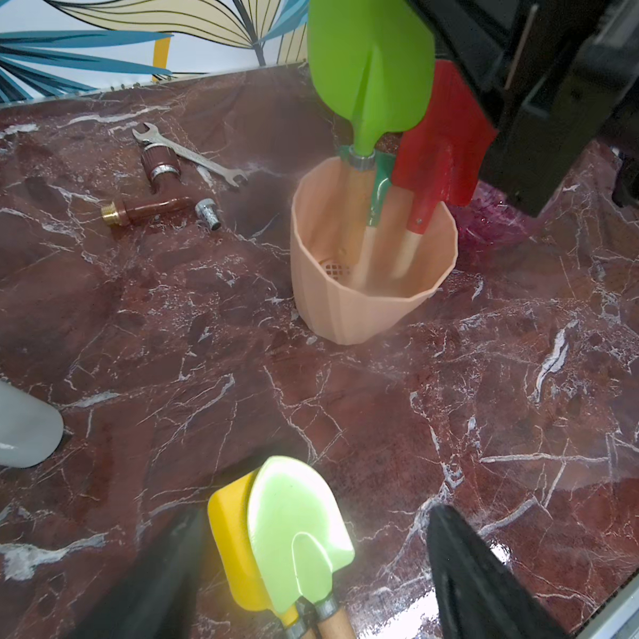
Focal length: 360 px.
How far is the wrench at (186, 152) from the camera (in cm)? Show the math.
True span ≈ 13.3 cm
Endpoints: (145, 132), (246, 181)
Span in the image = √((246 - 145)² + (181 - 132)²) = 112 px
Distance = focal length × true span / span in the image = 360 × 13.3 / 112 = 42.8 cm
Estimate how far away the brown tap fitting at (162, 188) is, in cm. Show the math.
True span ≈ 7.2 cm
Endpoints: (161, 214), (164, 145)
Span in the image = √((164 - 161)² + (214 - 145)²) = 69 px
Distance = focal length × true span / span in the image = 360 × 7.2 / 69 = 37.6 cm
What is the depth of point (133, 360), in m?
0.330
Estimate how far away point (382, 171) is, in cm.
31.0
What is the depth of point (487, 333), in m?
0.410
